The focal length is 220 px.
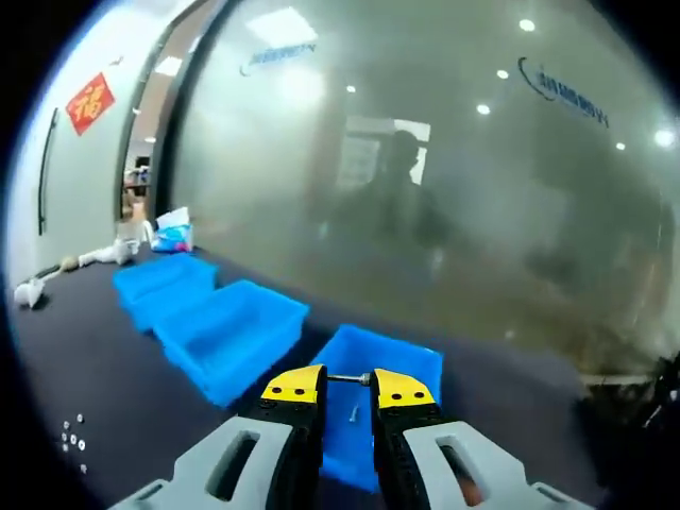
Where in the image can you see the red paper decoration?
[87, 102]

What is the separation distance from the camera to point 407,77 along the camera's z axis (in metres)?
0.281

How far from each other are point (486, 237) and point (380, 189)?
0.614ft

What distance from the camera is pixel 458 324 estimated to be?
357 millimetres

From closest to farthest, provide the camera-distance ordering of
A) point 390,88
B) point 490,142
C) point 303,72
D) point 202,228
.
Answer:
1. point 490,142
2. point 390,88
3. point 303,72
4. point 202,228

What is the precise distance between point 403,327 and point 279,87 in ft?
1.797

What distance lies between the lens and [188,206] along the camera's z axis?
1.782 feet

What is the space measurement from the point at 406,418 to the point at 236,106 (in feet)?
2.085

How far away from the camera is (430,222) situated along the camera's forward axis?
0.336 meters

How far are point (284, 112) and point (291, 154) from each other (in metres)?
0.103

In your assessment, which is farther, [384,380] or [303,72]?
[303,72]

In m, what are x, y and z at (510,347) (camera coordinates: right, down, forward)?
(0.305, 0.163, 0.327)

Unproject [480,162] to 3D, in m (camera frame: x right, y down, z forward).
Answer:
(0.203, -0.156, 0.283)

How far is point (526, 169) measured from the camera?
25.5 cm

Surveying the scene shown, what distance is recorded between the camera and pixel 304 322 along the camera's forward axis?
334 mm

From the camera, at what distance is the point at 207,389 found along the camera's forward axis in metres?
0.152

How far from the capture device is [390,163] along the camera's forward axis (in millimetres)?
334

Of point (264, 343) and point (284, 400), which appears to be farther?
point (264, 343)
